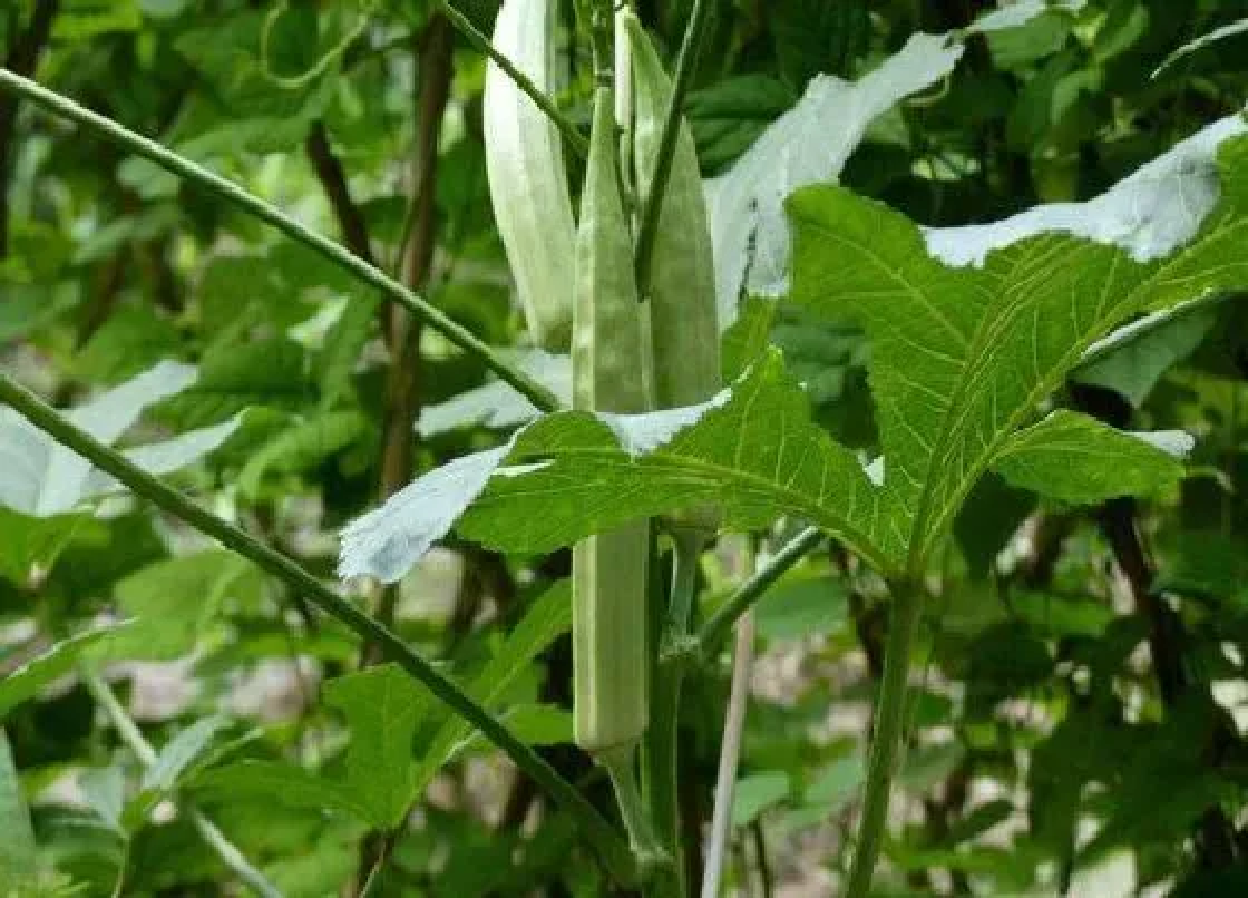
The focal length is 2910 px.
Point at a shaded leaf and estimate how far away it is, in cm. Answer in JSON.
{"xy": [634, 480], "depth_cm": 68.0}
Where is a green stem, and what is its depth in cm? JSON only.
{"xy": [754, 591], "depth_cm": 75.8}
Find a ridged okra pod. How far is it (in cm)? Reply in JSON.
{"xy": [607, 395], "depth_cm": 72.1}
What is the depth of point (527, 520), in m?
0.692
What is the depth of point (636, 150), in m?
0.761
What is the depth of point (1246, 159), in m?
0.654
